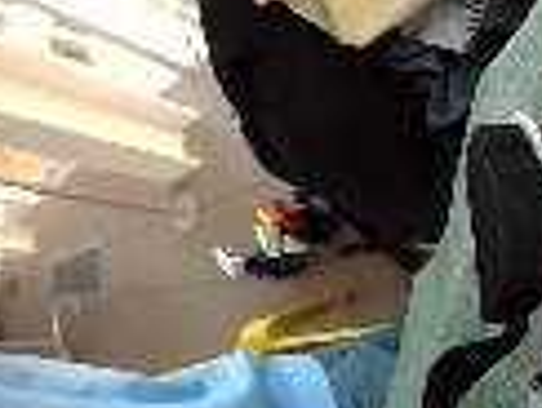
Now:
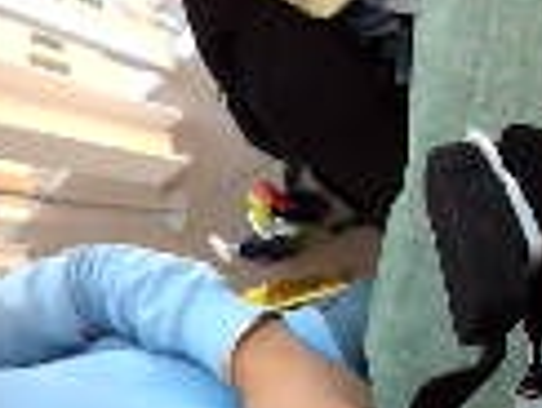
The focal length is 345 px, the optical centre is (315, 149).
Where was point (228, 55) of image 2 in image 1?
[244, 82]
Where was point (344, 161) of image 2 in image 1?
[363, 198]
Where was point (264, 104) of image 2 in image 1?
[279, 135]
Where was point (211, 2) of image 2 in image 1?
[228, 24]
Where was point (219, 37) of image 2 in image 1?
[234, 64]
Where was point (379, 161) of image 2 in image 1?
[399, 204]
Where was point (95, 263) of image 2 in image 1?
moved
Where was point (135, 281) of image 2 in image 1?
moved
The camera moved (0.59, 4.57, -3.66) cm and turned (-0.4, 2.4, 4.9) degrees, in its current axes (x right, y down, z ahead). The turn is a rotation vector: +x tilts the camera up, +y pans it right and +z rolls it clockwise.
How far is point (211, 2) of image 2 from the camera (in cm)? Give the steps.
Match in image 1: (228, 24)
Lens distortion: too large to triangulate
Depth ~ 44.0 cm
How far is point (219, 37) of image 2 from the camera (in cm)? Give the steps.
Match in image 1: (234, 64)
Lens distortion: too large to triangulate
Depth ~ 47.0 cm
